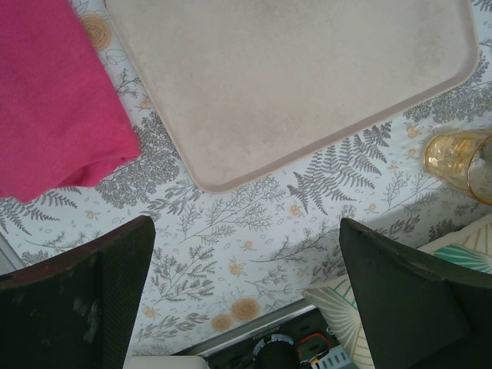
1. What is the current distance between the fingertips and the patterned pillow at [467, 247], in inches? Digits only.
12.9
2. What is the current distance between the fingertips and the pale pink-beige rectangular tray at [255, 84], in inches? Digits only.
9.9
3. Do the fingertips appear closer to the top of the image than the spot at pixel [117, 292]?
yes
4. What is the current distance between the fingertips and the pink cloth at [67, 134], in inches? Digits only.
10.3
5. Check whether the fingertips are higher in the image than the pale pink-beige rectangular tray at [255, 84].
no
